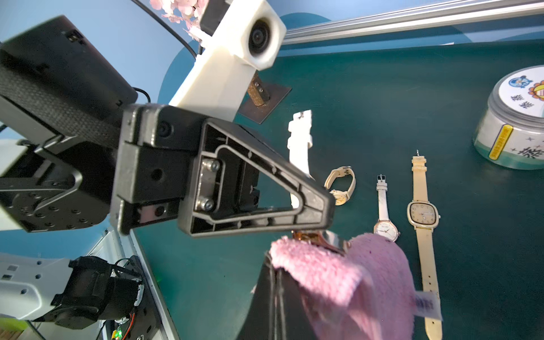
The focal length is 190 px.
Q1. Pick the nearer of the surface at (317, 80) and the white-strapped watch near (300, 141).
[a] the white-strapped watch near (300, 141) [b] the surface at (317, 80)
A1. a

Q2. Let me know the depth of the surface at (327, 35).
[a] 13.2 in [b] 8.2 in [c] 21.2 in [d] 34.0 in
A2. c

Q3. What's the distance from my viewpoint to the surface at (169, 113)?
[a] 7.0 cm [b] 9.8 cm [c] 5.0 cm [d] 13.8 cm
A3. b

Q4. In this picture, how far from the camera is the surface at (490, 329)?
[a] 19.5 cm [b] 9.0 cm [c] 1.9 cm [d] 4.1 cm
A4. a

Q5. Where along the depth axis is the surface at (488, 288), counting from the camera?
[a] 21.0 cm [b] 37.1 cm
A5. a

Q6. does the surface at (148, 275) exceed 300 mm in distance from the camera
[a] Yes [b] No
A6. a

